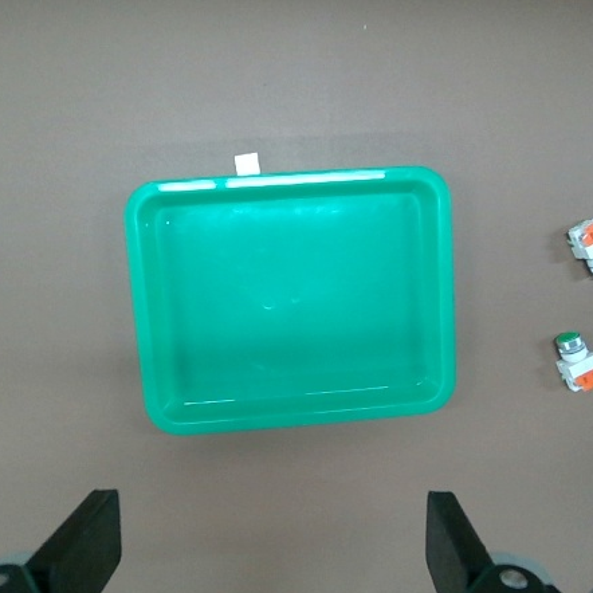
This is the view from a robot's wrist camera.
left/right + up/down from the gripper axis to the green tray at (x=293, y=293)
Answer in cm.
0.6 centimeters left / 4.1 centimeters up
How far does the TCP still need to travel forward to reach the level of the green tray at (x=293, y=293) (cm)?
40.6 centimeters
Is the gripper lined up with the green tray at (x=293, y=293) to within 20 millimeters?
no
